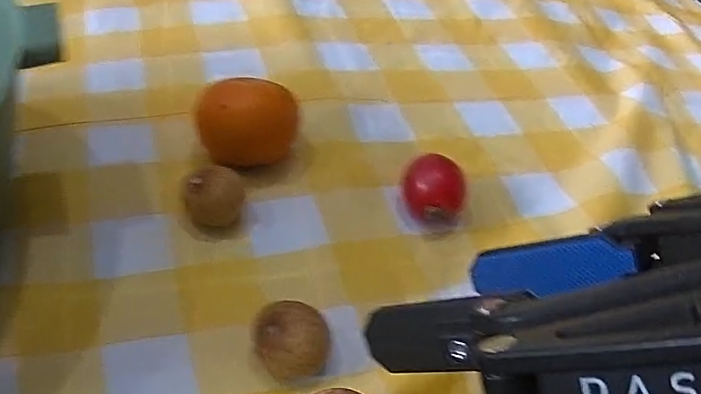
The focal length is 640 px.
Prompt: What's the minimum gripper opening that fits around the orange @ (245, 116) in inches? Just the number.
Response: 1.7

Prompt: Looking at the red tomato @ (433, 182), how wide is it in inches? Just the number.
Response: 1.0

